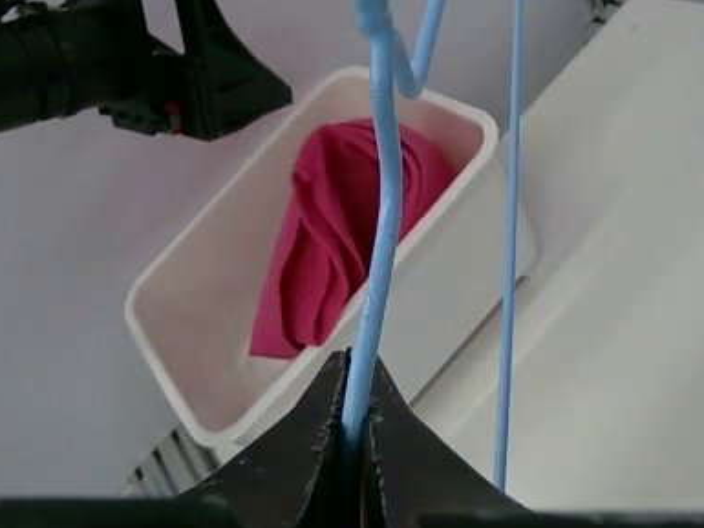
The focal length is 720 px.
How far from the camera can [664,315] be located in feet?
1.877

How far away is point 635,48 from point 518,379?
39.9cm

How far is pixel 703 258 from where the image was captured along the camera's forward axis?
58.1 centimetres

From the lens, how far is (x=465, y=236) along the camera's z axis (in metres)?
0.582

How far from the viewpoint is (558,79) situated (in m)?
0.808

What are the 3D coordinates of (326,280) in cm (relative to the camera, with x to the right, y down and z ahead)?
(-1.8, 1.2, 52.3)

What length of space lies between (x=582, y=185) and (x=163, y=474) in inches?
21.82

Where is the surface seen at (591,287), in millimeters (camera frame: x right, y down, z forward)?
(212, 21, 627)

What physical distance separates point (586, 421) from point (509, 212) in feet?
0.589

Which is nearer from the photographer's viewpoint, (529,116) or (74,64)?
(74,64)

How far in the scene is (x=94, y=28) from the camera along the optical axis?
0.405m

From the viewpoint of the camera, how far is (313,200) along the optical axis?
0.518 metres

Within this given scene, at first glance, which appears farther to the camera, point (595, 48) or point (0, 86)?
point (595, 48)

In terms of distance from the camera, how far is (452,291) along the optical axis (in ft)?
2.001

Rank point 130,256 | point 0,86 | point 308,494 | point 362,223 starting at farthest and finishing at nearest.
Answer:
1. point 130,256
2. point 362,223
3. point 0,86
4. point 308,494

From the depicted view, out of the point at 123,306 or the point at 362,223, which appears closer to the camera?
the point at 362,223

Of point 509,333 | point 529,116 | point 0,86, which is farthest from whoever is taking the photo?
point 529,116

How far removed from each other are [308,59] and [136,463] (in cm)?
50.5

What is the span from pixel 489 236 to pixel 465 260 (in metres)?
0.029

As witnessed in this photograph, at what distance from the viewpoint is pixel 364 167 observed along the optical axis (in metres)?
0.569

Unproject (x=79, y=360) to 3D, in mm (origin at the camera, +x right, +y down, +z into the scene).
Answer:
(-287, 102, 760)

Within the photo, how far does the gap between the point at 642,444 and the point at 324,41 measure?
0.493 meters

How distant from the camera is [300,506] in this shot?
0.074m
